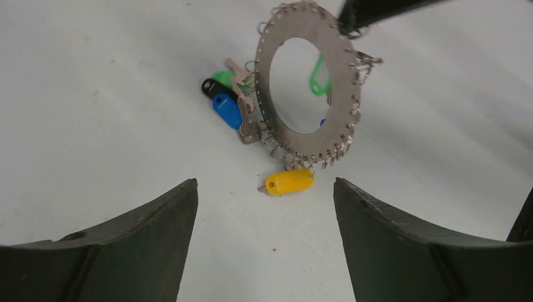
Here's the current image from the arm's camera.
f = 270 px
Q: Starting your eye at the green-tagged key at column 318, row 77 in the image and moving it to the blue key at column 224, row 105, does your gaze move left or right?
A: Left
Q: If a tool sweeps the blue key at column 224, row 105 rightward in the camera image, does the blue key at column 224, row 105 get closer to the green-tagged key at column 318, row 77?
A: Yes
